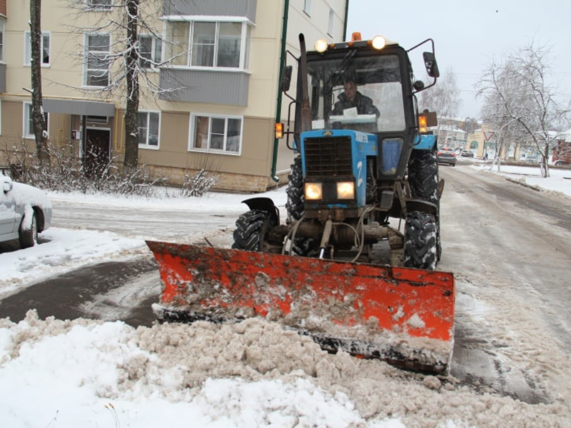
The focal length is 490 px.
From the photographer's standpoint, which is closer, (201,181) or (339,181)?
(339,181)

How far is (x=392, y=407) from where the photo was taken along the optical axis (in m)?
3.13

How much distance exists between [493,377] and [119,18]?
55.2 ft

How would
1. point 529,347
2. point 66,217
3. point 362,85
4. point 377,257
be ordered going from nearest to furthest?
point 529,347 → point 362,85 → point 377,257 → point 66,217

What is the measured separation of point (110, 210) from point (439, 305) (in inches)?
380

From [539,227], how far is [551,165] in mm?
51478

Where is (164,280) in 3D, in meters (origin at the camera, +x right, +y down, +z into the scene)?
(-1.15, 0.64, 4.62)

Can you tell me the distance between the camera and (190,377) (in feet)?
11.0

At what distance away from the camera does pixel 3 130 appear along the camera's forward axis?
20.3m

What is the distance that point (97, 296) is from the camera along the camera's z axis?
5.35m

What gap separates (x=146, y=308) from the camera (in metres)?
5.05

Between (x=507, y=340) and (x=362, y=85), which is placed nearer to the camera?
(x=507, y=340)

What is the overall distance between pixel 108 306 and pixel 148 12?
50.9 ft

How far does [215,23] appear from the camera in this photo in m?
16.9

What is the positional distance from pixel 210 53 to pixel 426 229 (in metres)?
14.2

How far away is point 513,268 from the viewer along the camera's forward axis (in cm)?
723

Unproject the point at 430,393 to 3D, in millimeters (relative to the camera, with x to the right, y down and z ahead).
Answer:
(994, 1231, 3338)

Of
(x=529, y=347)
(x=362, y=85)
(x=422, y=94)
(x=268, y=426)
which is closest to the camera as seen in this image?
(x=268, y=426)

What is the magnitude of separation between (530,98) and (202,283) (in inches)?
1327

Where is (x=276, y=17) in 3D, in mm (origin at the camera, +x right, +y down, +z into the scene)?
(-297, -6773, 16750)

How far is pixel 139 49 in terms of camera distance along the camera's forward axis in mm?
15125

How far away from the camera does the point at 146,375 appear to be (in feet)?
11.2

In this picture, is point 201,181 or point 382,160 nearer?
point 382,160
